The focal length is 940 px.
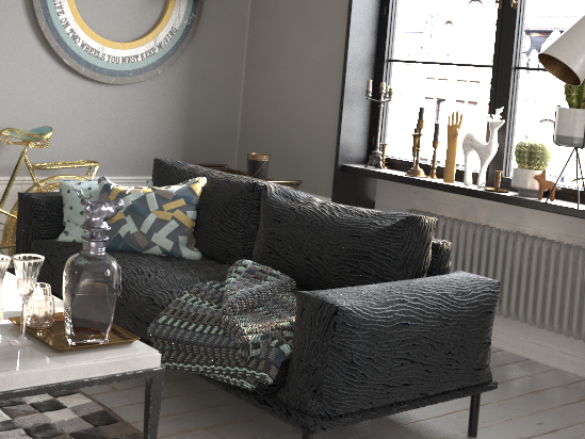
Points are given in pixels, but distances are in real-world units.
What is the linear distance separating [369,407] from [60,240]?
1.93 m

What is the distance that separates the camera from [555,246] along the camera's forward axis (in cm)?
445

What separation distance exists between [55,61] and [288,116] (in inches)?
54.7

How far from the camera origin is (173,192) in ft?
14.1

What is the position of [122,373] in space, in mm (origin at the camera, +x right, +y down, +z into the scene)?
(-435, 388, 2479)

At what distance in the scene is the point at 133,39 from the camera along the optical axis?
5368 millimetres

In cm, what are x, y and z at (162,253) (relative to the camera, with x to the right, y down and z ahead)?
(-58, 15, 424)

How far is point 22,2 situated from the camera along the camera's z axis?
490 centimetres

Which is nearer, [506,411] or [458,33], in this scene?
[506,411]

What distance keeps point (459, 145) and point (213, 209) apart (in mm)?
40769

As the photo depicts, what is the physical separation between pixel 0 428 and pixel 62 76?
242 cm

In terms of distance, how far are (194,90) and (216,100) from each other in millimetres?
181

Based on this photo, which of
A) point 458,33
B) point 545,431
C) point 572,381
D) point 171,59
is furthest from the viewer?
point 458,33

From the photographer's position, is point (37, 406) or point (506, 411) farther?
point (506, 411)

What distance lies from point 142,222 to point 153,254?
0.49 ft

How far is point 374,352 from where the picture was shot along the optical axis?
303 centimetres

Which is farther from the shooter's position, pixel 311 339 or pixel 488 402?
pixel 488 402

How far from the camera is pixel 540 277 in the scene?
14.8ft

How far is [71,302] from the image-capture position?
250 cm

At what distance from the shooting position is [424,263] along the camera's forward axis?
11.7 feet

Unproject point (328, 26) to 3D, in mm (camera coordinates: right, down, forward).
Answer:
(207, -1099, 5293)

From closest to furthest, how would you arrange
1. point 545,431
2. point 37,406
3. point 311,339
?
point 311,339
point 37,406
point 545,431

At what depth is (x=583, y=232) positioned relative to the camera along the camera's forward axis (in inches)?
175
